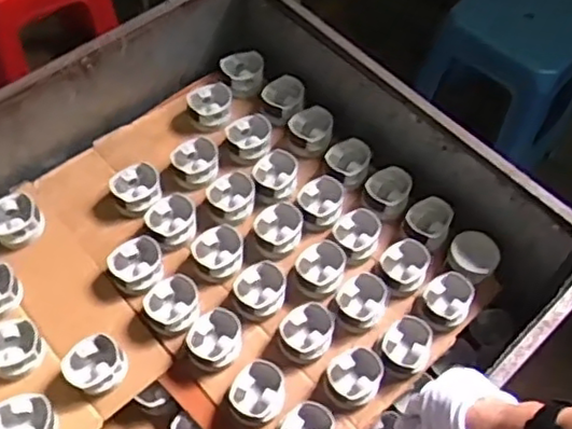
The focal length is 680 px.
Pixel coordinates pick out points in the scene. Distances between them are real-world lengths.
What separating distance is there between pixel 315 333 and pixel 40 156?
1.731ft

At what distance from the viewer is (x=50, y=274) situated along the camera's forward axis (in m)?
1.011

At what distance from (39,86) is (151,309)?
0.369m

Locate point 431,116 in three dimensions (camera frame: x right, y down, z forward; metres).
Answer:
(0.217, -0.146, 1.018)

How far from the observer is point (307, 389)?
0.965 meters

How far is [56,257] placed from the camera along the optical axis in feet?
3.374

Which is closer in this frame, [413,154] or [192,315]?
[192,315]

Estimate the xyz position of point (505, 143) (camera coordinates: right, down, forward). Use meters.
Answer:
(0.491, -0.158, 1.520)

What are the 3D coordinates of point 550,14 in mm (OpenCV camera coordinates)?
(570, -429, 1460)

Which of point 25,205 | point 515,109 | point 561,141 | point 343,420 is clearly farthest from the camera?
point 561,141

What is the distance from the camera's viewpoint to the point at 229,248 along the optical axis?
1.021 metres

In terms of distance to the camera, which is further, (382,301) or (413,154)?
(413,154)

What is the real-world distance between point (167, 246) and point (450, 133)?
17.92 inches

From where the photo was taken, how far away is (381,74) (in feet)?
3.434

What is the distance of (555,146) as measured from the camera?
1.798 meters

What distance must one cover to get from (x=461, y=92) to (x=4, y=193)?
1.040 metres

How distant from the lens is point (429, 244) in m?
1.036

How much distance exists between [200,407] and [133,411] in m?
0.106

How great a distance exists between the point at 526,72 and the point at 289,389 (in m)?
0.982

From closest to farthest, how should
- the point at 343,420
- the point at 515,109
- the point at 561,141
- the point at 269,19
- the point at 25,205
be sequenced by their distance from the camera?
the point at 343,420 < the point at 25,205 < the point at 269,19 < the point at 515,109 < the point at 561,141

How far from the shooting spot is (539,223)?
0.978 meters

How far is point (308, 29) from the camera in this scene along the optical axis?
1.111 metres

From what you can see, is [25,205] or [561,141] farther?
[561,141]
